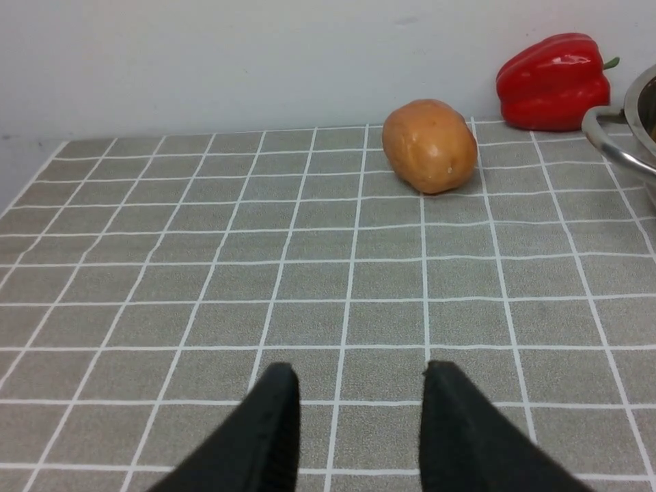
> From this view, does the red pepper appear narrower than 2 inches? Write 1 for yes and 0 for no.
0
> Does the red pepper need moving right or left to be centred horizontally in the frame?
left
